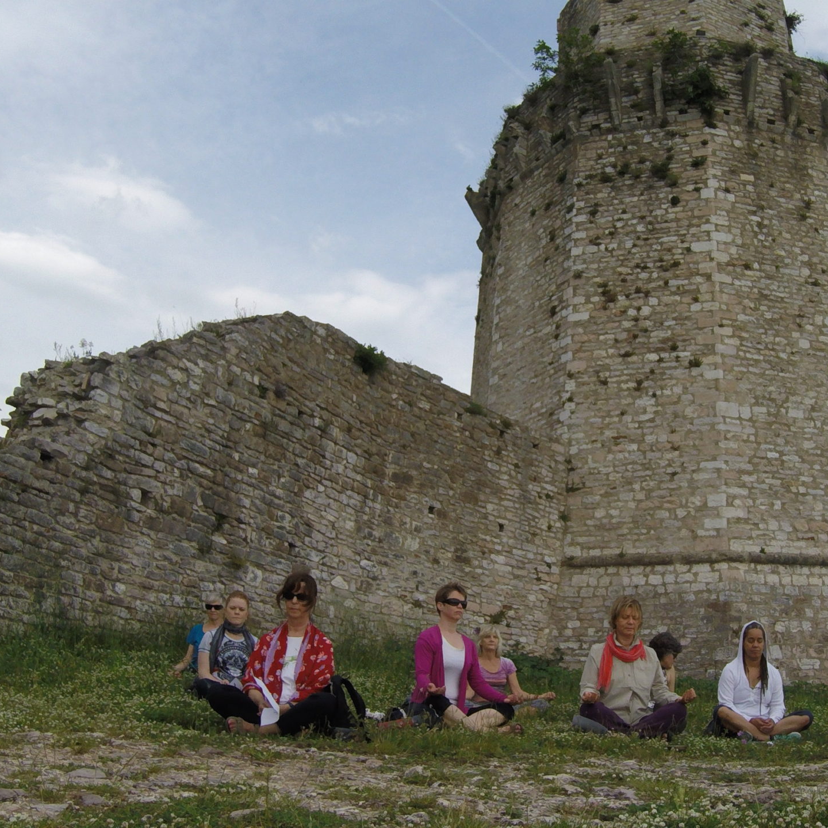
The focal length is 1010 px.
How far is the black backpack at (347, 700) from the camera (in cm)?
612.1
